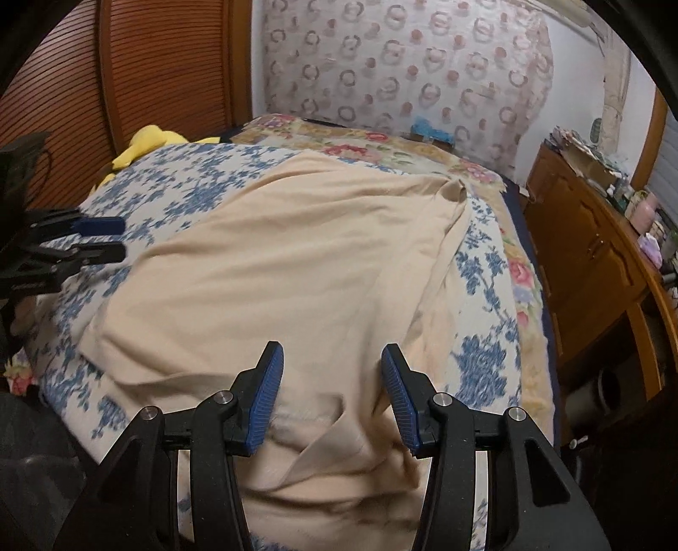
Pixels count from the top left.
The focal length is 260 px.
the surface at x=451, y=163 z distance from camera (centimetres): 113.1
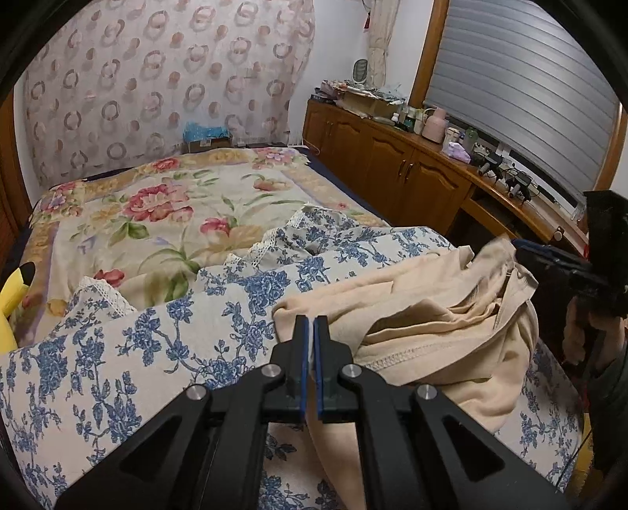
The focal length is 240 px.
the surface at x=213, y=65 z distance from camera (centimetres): 118.4
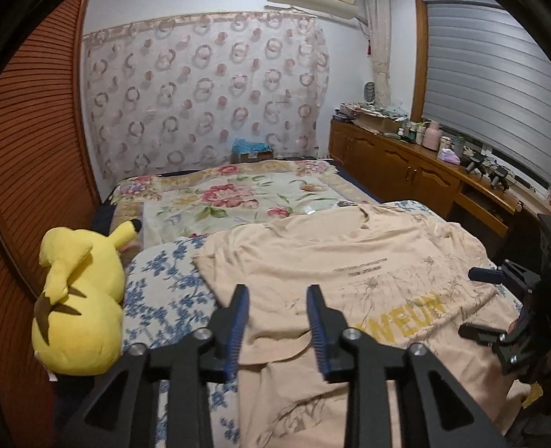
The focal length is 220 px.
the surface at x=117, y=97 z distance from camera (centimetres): 134.5
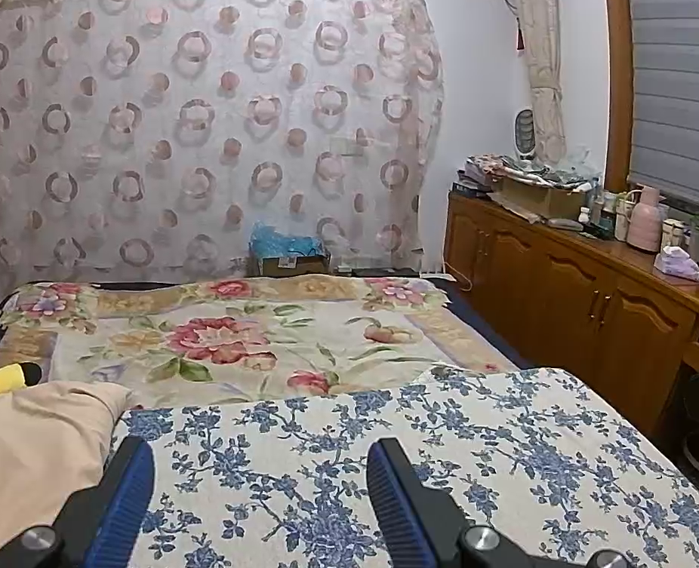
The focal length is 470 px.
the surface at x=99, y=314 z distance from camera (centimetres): 122.2
